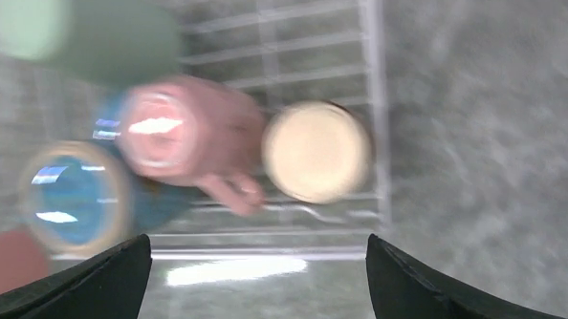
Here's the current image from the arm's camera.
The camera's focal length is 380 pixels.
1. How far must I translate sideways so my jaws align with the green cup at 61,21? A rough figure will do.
left by 12 centimetres
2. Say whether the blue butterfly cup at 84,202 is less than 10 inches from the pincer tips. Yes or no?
yes
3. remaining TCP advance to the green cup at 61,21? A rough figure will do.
14 centimetres
